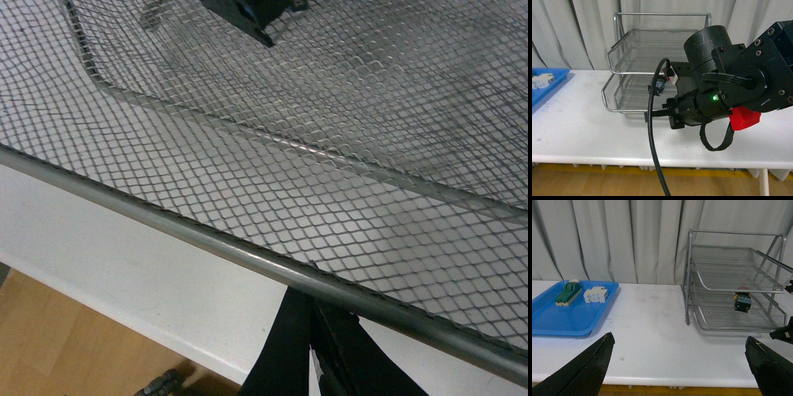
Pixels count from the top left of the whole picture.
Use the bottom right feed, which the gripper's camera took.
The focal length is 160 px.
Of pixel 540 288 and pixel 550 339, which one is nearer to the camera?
pixel 550 339

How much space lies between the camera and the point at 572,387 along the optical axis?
0.064 m

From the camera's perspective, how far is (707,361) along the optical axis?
1.305ft

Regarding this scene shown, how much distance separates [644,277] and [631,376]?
460mm

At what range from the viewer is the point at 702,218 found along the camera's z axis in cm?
58.7

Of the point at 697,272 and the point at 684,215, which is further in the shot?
the point at 684,215

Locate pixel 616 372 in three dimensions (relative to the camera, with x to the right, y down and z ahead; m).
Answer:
(-0.104, 0.163, 0.365)

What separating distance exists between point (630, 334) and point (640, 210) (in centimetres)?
42.3

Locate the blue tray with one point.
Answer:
(548,323)

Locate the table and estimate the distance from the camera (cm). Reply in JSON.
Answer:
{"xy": [650, 335], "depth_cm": 47.2}

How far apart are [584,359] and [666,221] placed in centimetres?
59.7

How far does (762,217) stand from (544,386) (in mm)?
737

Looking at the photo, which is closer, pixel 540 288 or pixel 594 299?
pixel 594 299

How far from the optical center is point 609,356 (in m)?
0.095

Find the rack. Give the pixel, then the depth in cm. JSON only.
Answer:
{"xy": [689, 273], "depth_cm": 51.9}

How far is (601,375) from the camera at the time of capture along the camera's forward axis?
8.7 cm

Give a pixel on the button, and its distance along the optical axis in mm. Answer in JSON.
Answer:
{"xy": [739, 304], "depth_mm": 418}

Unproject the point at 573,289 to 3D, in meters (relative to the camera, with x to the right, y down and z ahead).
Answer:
(-0.358, -0.045, 0.648)

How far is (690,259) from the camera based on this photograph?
0.514 meters

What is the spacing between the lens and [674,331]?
0.487m

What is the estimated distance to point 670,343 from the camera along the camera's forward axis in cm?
44.8
